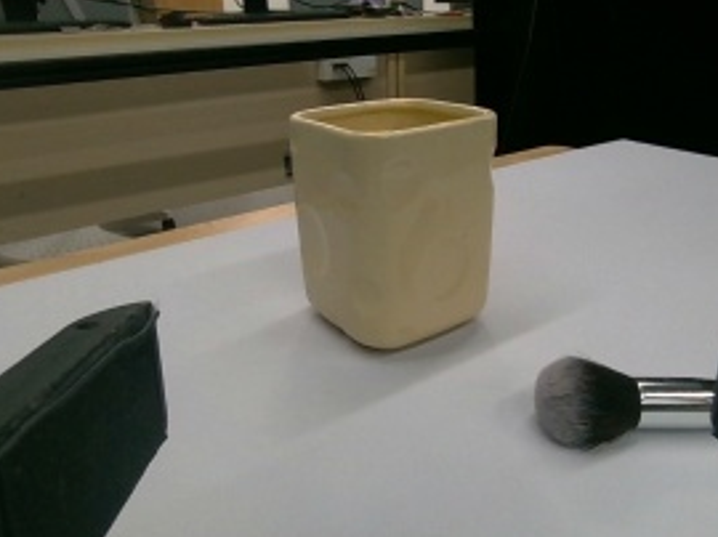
how wide the cup is? In cm, please. Number only.
Answer:
9.6
